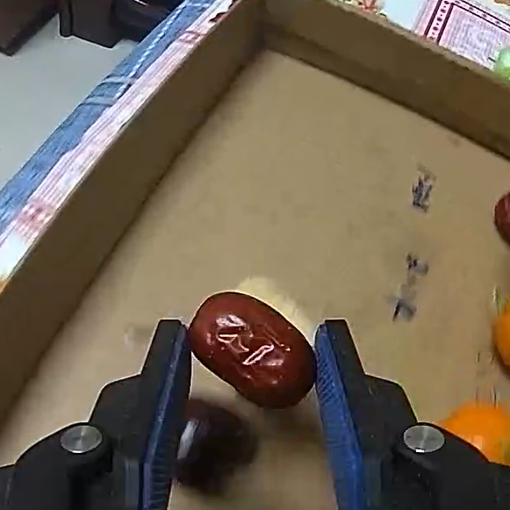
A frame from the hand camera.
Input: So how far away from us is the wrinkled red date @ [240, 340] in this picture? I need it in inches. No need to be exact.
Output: 5 inches
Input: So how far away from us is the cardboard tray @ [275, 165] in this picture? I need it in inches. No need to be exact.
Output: 9 inches
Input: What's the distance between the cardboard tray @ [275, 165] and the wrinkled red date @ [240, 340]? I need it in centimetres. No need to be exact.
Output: 12 centimetres
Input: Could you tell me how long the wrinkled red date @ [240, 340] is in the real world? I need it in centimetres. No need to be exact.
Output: 3 centimetres
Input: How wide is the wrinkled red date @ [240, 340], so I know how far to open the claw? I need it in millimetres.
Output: 20 millimetres
